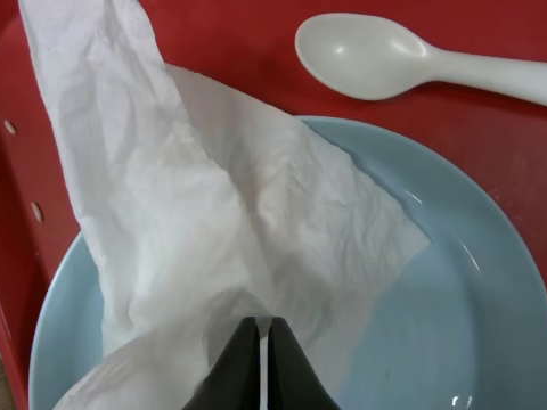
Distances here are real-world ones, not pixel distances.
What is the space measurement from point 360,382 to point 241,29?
14.7cm

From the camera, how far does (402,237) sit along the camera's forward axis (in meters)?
0.141

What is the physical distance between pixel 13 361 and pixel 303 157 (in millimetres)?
123

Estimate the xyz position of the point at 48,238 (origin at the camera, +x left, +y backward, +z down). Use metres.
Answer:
(0.087, -0.141, 0.013)

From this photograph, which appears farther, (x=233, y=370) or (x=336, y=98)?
(x=336, y=98)

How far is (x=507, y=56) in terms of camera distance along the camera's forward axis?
15.8 cm

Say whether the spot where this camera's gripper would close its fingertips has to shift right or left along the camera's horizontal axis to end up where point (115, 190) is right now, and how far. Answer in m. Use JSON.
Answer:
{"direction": "left", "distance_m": 0.047}

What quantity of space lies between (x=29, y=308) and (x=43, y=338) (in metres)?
0.017

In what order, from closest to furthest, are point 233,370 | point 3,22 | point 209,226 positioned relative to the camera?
point 233,370 < point 209,226 < point 3,22

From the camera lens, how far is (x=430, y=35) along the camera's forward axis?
15.5 cm

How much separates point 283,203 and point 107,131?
0.060 metres

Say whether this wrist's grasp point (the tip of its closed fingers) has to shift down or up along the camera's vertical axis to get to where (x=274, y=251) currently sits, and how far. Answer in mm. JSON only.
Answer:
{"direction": "up", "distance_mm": 18}

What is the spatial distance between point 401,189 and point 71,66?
118mm

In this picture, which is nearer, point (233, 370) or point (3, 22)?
point (233, 370)

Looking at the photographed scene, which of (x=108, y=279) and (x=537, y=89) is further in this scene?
(x=537, y=89)

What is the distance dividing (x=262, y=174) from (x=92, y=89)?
5.9 centimetres

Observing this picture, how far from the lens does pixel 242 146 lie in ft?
0.420

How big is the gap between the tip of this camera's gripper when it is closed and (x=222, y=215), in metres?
0.041

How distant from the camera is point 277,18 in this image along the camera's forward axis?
0.150 m

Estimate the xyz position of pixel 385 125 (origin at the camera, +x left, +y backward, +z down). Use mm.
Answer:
(-46, -152, -32)

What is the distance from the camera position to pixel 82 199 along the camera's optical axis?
0.113 meters

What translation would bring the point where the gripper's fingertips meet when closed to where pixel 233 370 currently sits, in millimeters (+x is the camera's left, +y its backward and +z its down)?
(5, 29, -4)

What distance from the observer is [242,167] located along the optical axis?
128 millimetres

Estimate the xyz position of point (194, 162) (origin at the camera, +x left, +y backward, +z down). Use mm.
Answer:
(25, -117, -14)

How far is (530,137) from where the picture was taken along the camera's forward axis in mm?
158

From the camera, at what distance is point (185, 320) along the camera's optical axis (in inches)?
4.56

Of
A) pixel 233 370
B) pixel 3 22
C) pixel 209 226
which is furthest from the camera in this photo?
pixel 3 22
